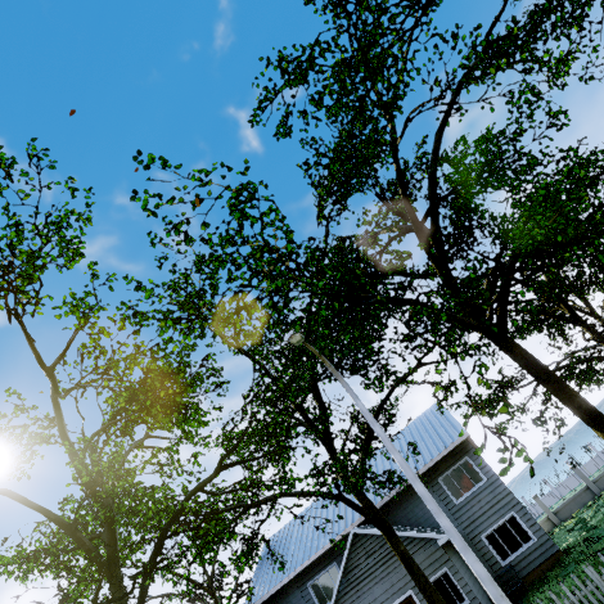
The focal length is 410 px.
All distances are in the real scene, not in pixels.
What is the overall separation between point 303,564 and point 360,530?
523 centimetres

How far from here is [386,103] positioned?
7489 millimetres

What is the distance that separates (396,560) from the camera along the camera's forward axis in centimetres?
1879

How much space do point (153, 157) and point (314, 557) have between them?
22774mm

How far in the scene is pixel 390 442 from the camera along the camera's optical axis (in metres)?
10.5

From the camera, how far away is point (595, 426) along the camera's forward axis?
31.4 ft

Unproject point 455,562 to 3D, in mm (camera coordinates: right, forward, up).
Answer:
(6680, 18285, -11207)

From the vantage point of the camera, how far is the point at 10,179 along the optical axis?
31.1 feet

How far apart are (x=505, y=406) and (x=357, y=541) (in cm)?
1765

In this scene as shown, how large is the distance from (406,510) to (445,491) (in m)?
2.27

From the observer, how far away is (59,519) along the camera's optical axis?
43.7ft

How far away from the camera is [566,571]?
1704 centimetres

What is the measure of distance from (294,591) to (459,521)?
9.65m

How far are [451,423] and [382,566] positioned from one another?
8.42 meters

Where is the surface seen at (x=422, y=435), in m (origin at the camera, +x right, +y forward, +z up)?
(7.33, 25.29, -7.99)

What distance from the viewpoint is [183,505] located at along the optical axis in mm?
12945

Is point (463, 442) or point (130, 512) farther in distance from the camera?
point (463, 442)

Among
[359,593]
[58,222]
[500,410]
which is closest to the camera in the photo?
[500,410]

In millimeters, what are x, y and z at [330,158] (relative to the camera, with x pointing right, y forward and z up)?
(583, 8002, 2855)

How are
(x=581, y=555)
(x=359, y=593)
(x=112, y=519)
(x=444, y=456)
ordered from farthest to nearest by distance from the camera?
(x=444, y=456)
(x=359, y=593)
(x=581, y=555)
(x=112, y=519)

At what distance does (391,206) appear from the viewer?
45.1 ft

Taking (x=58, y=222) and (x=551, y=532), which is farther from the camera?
(x=551, y=532)
